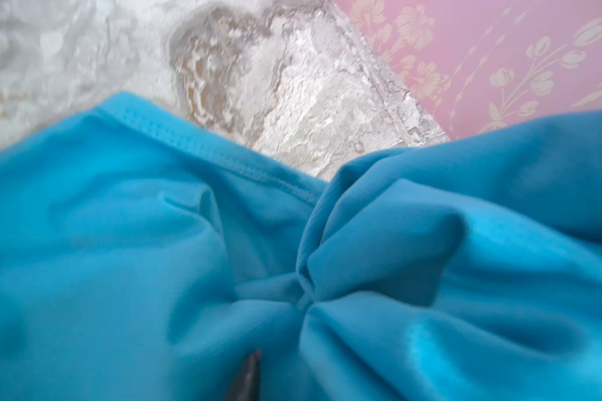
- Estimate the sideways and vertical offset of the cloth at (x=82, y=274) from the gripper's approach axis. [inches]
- Left: 3.1in, up: 1.0in.
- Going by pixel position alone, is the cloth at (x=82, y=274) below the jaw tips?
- No.
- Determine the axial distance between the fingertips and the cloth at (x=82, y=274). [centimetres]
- About 1.9cm.
